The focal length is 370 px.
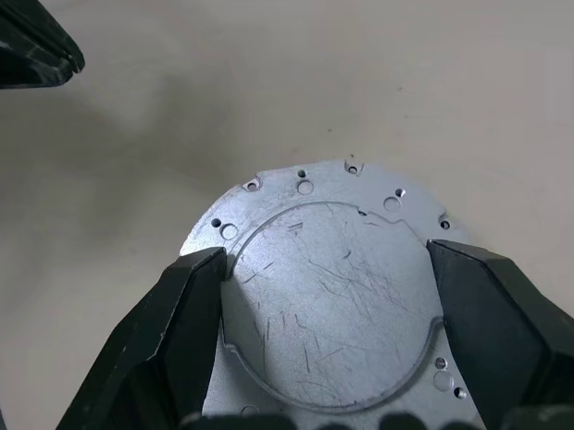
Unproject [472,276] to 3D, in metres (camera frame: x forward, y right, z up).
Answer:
(0.079, 0.041, -0.013)

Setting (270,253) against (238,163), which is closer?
(270,253)

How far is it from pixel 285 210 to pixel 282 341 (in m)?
0.037

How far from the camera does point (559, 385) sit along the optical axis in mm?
59

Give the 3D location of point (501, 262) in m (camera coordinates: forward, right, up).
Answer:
(0.076, 0.045, -0.010)

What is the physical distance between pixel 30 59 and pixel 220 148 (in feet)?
0.257

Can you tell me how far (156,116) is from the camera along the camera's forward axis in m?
0.163

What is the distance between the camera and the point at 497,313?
70mm

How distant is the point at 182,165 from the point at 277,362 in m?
0.097

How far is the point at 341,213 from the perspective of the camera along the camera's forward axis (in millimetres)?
104

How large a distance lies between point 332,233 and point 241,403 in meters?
0.050

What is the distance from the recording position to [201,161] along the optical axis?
0.156 meters

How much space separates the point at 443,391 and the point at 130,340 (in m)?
0.073

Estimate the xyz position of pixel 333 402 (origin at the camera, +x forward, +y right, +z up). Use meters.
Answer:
(0.085, 0.011, -0.044)

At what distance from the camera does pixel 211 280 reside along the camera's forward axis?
8.8 cm

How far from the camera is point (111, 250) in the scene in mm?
140

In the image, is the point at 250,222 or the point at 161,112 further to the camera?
the point at 161,112

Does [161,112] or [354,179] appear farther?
[161,112]

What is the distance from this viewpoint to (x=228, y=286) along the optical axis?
0.098m

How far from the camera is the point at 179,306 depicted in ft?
0.222

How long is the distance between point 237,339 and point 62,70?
8.4 cm
